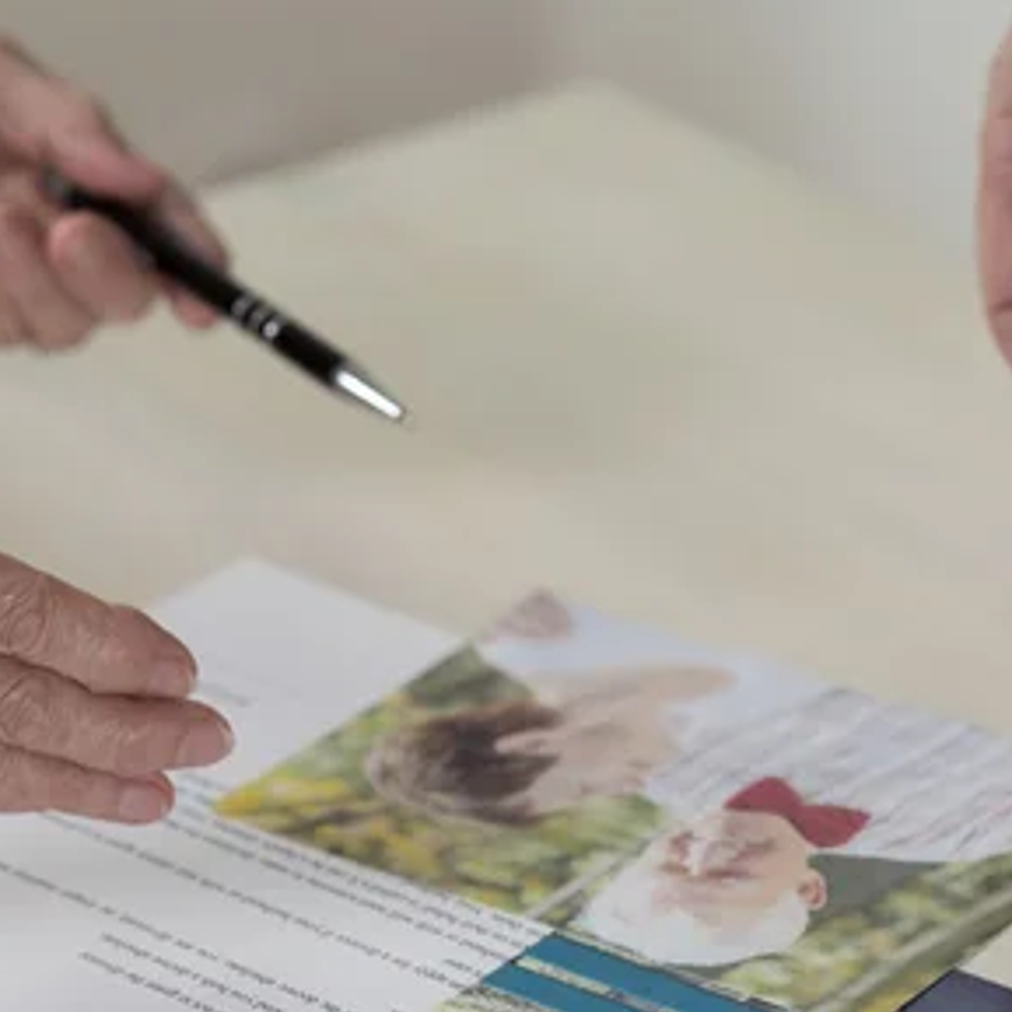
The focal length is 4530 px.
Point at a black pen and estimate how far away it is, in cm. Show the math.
Pixel: (229, 299)
Opposite edges: (47, 176), (404, 414)
Size in pixels = √((404 - 47)² + (414 - 176)²) = 429 px
True size ≈ 11.2 cm
Depth = focal length × true size / size in pixels = 4530 × 11.2 / 429 = 118.3 cm
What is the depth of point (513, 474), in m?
1.169
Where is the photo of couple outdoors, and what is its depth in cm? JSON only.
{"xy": [698, 807], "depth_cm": 102.3}
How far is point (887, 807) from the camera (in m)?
1.024
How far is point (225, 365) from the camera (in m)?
1.228
